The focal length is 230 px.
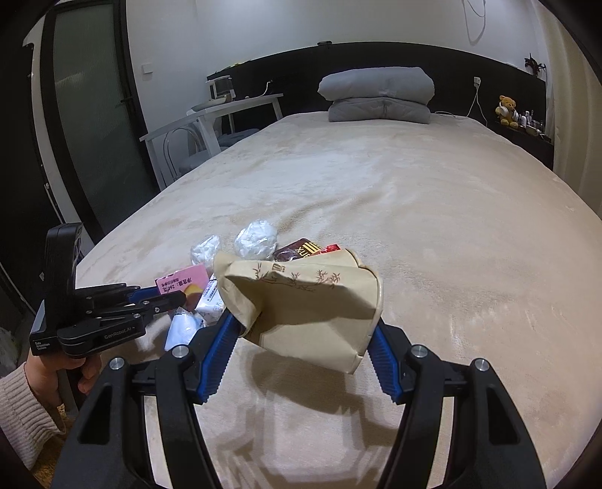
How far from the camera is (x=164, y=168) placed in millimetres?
1283

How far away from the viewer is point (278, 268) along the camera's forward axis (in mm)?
102

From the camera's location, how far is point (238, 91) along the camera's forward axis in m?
1.660

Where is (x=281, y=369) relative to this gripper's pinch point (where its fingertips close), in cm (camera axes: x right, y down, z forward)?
(-1.5, 6.8, 5.1)

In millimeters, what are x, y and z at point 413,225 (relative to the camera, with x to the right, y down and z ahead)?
(164, -34, 299)

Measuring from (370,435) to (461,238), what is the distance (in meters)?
0.268

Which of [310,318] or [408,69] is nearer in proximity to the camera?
[310,318]

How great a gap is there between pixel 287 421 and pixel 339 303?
0.411 feet

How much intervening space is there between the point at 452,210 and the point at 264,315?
1.150 feet

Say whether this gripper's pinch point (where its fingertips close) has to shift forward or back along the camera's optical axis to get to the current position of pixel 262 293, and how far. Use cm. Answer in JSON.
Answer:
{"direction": "back", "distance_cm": 2.2}

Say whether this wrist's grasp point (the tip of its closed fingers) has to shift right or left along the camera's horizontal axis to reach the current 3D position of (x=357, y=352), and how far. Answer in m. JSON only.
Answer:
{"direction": "right", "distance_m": 0.027}

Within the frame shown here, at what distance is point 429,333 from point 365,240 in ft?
0.484

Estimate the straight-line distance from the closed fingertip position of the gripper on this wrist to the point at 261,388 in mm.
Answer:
97

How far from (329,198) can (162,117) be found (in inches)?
65.46

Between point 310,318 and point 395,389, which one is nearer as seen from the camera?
point 395,389

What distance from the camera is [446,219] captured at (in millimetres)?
299

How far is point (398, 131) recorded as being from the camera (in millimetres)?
810

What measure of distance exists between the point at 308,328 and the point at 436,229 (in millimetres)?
266

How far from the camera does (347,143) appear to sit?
0.716 m

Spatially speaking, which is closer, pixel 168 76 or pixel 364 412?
pixel 364 412

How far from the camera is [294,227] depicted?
33.7 cm

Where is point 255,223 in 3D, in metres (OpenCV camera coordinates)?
(-0.056, -0.033, 0.298)

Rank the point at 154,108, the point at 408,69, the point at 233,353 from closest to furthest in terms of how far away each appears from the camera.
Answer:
the point at 233,353 < the point at 408,69 < the point at 154,108

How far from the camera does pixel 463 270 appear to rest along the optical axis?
0.724ft

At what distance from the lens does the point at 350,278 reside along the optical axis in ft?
0.323

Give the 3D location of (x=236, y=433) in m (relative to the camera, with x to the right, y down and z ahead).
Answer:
(-0.052, 0.154, 0.143)

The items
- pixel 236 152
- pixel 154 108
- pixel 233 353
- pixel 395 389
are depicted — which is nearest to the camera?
pixel 395 389
